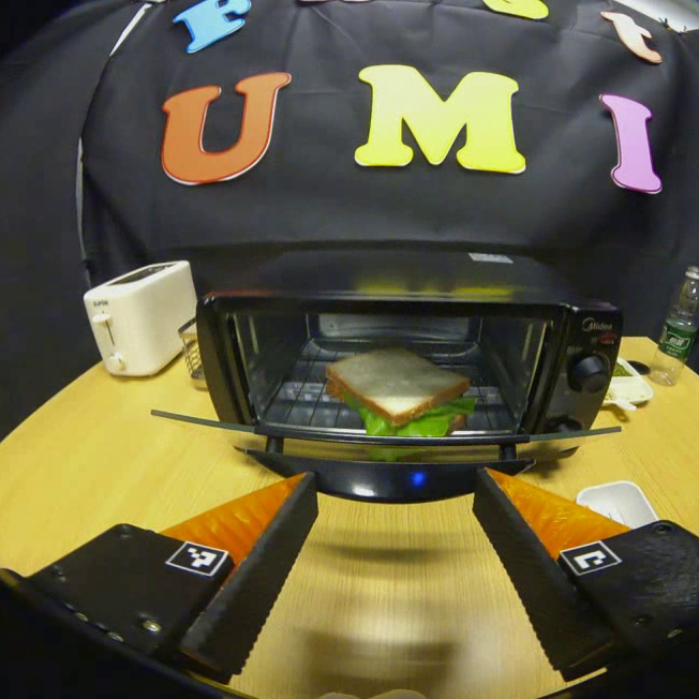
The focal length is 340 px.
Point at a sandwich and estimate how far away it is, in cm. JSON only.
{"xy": [401, 391], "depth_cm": 30.0}
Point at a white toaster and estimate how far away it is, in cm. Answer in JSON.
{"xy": [139, 306], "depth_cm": 37.2}
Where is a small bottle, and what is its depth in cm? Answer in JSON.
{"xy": [683, 318], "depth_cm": 37.6}
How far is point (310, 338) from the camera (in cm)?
44.3
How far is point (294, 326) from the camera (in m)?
0.397
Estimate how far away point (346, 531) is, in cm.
23.1
